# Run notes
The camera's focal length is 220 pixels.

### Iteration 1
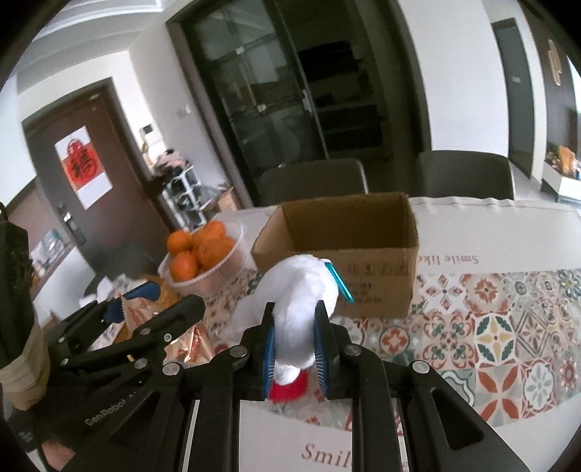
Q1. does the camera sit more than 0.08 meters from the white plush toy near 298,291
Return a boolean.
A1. True

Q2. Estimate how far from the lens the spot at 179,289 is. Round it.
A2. 0.47 meters.

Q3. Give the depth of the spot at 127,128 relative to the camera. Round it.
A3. 1.31 meters.

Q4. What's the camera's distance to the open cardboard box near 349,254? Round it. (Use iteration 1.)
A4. 0.26 meters.

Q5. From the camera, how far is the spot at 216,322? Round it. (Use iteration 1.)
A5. 0.44 meters.


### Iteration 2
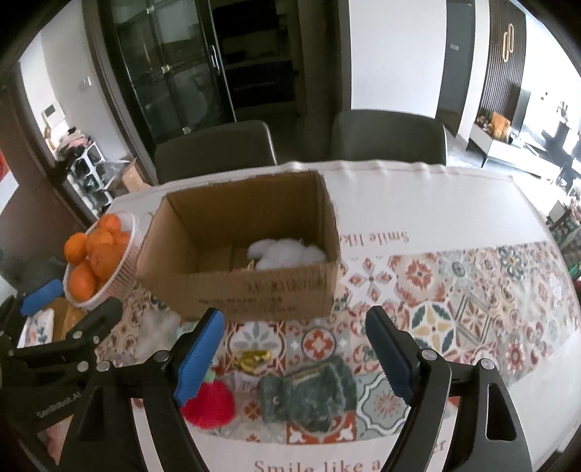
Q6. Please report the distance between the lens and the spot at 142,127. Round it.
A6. 1.19 meters.


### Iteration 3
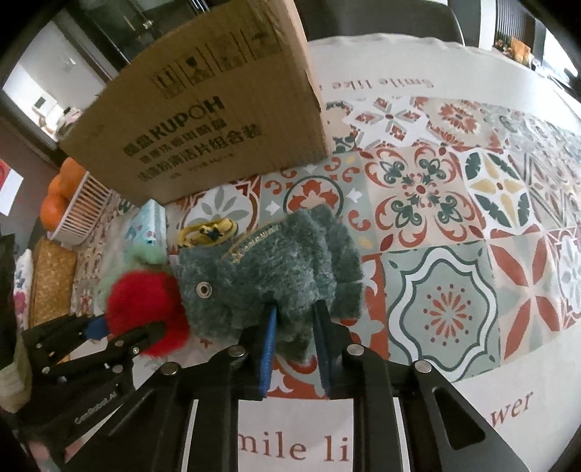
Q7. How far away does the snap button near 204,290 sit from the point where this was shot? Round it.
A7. 0.13 meters.

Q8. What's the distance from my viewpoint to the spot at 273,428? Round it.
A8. 0.13 meters.

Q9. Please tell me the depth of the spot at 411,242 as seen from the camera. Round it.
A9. 0.15 meters.

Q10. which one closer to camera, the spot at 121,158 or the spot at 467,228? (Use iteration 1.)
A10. The spot at 467,228.

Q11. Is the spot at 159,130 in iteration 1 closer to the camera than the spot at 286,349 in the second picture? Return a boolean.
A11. False


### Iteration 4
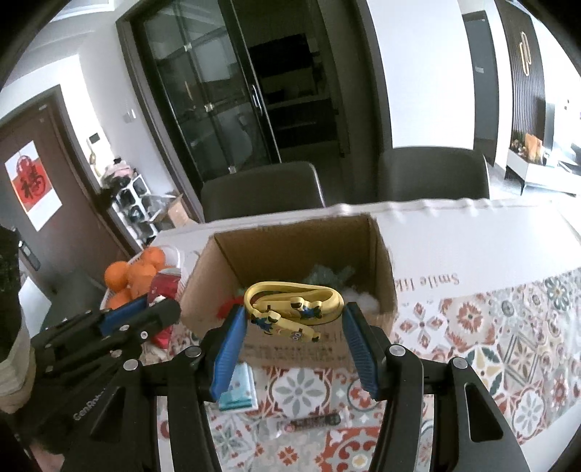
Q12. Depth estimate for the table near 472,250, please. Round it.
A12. 0.36 meters.

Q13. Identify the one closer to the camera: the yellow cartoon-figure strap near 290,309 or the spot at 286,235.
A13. The yellow cartoon-figure strap near 290,309.


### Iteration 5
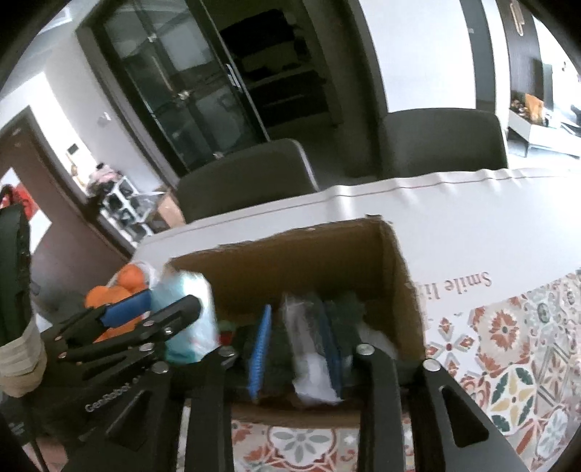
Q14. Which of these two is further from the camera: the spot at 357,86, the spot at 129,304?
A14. The spot at 357,86.

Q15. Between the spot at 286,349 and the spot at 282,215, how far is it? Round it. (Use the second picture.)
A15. 0.20 meters.

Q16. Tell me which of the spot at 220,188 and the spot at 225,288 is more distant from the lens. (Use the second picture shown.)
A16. The spot at 220,188.

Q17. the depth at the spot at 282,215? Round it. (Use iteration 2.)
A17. 0.34 meters.

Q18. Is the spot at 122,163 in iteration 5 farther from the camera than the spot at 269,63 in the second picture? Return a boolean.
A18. False

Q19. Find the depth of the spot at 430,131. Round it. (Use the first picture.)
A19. 1.02 meters.

